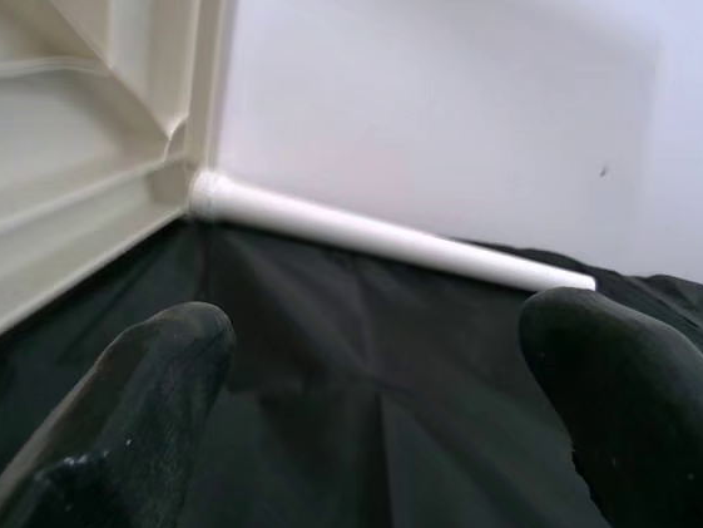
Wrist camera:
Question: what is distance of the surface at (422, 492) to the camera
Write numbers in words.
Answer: Twenty-seven centimetres.

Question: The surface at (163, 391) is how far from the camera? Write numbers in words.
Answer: Seven centimetres.

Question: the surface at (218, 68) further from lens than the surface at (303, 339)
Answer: Yes.

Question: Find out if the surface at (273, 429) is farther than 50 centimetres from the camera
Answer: No.

